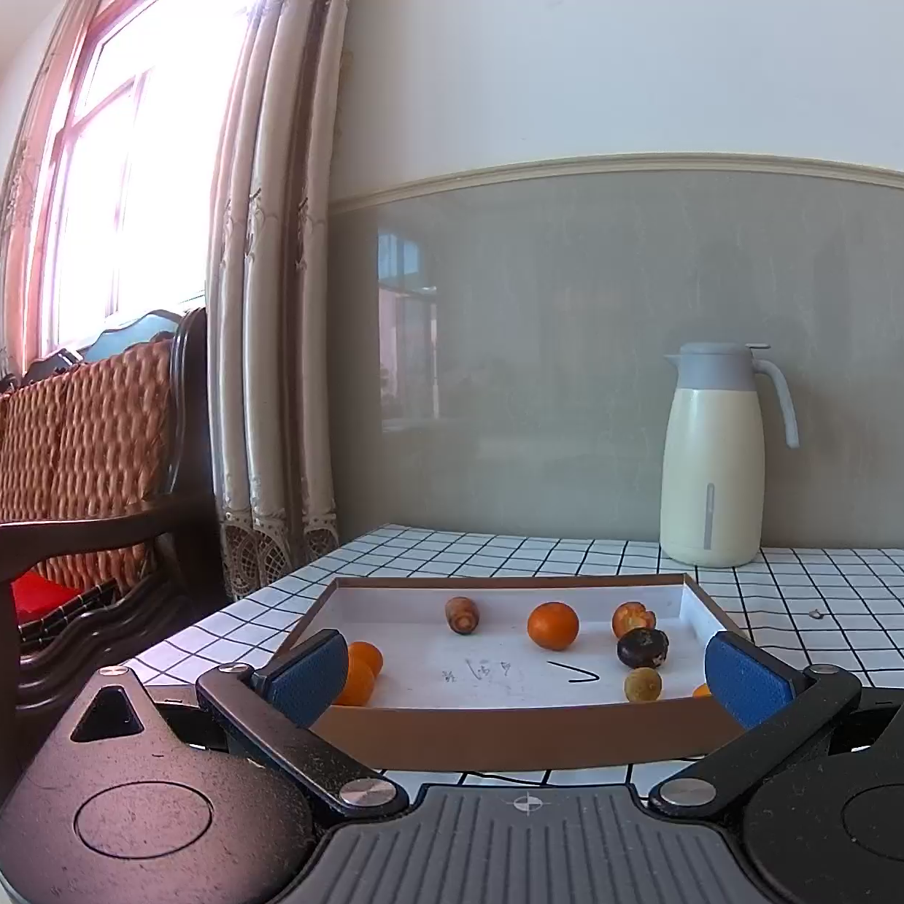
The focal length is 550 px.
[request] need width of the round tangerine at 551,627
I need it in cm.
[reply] 4.3
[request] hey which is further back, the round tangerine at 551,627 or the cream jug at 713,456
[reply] cream jug
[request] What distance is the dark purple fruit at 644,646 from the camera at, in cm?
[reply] 40.9
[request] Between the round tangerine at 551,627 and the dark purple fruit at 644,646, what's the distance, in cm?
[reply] 7.8
